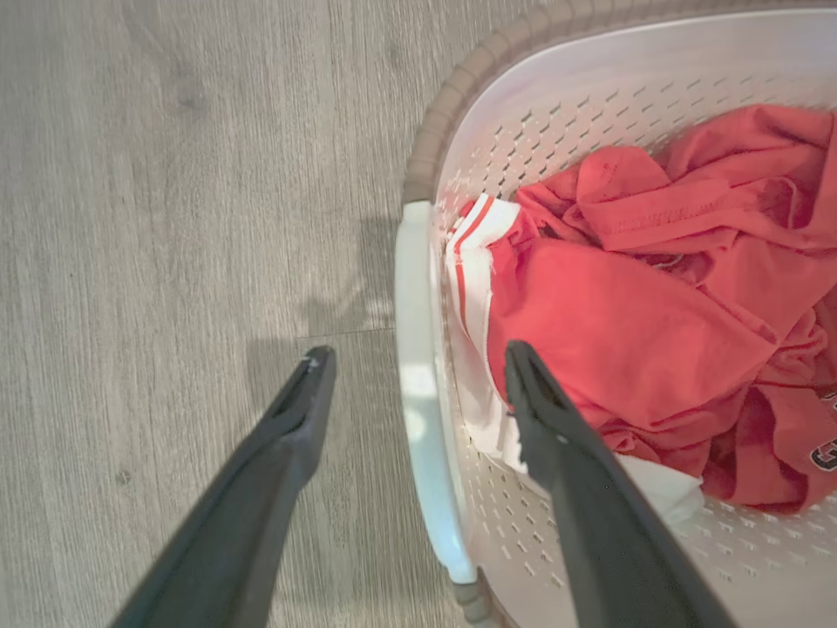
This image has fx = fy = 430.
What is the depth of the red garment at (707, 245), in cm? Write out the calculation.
Physical span ≈ 19.4 cm
Opposite edges: (663, 463), (736, 109)
Span in the image = √((736 − 663)² + (463 − 109)²) = 361 px
Depth = focal length × physical span / span in the image = 430 × 19.4 / 361 = 23.1 cm
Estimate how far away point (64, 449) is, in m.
0.29
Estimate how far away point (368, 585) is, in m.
0.30
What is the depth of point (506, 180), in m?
0.22
